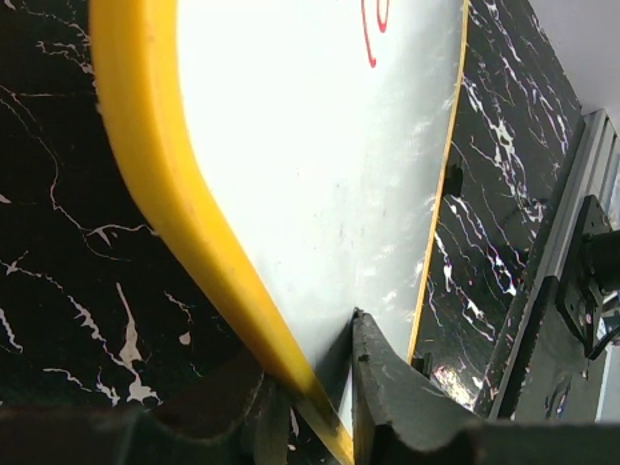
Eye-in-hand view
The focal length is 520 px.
* **nearer the camera, the point at <122, 119> or the point at <30, 297>:** the point at <122, 119>
* **closest between the point at <119, 132> and the point at <52, 397>:** the point at <119, 132>
* **camera-to-point at <590, 241> distance:** 54.1 cm
* **distance camera to the point at <132, 377>:** 21.4 cm
* **viewer distance to the point at <474, 165>:** 45.6 cm
* **the point at <590, 241>–the point at <132, 377> distance:** 49.7 cm
